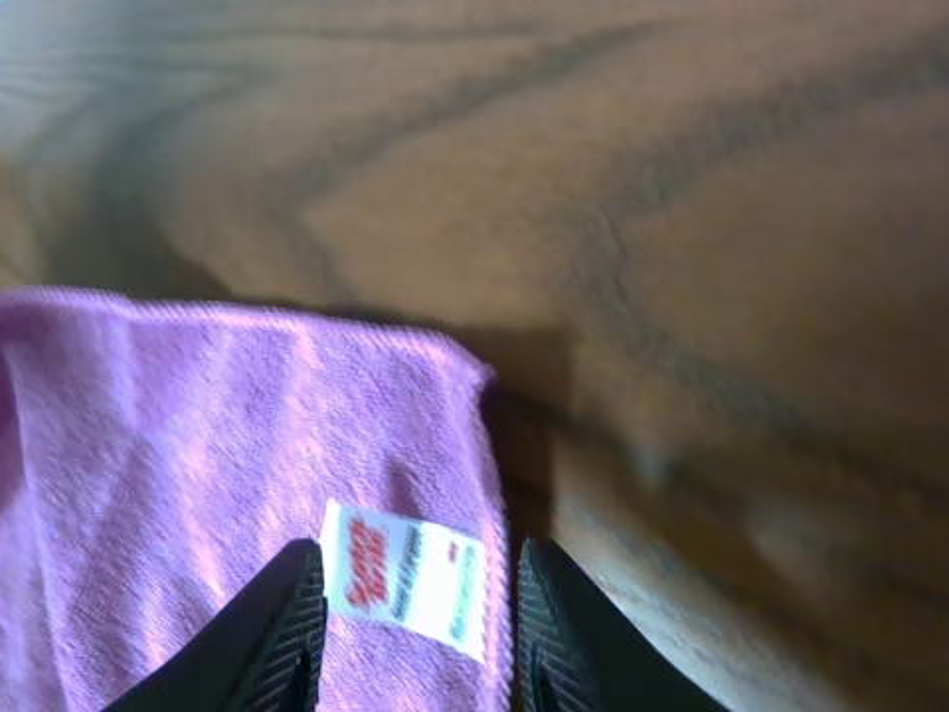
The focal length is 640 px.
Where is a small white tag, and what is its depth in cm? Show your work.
Position in the image: (406, 566)
Edge pixels: (391, 623), (425, 522)
Size in pixels = √((425 − 391)² + (623 − 522)²) = 107 px
True size ≈ 2.3 cm
Depth = focal length × true size ÷ size in pixels = 640 × 2.3 ÷ 107 = 13.8 cm
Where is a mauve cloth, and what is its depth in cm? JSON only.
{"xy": [155, 436], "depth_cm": 19.3}
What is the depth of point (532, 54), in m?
0.132
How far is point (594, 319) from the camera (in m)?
0.118
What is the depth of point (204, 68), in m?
0.209
